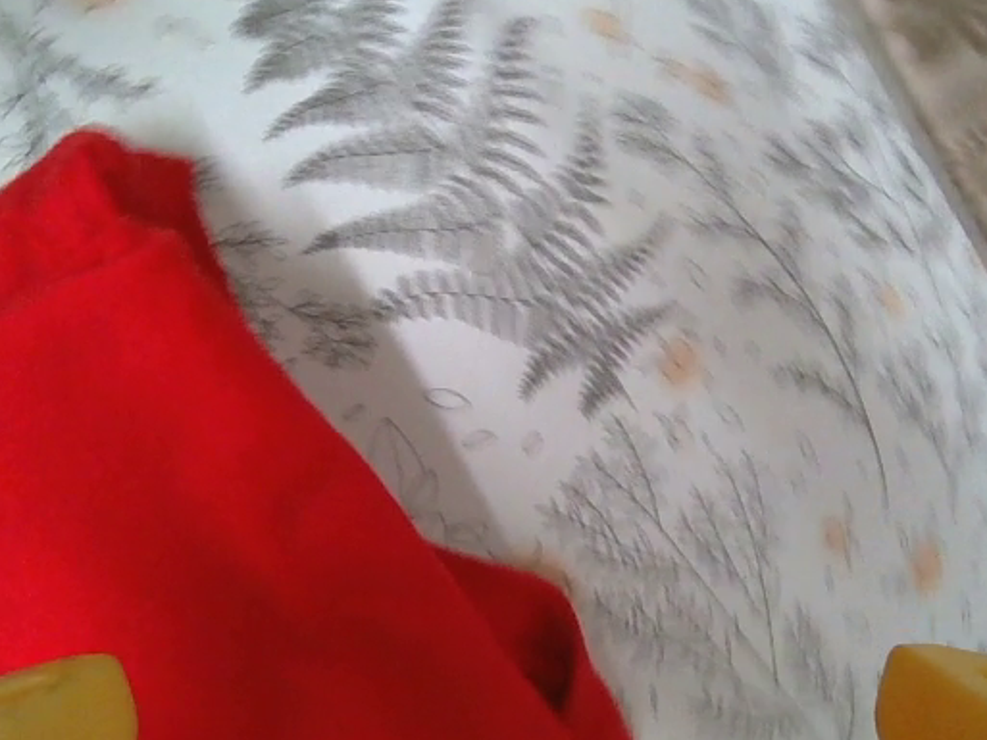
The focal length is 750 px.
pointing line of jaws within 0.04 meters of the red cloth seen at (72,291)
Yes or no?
No

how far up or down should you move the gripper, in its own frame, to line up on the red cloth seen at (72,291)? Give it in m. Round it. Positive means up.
0.04

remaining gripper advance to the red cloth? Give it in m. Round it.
0.05

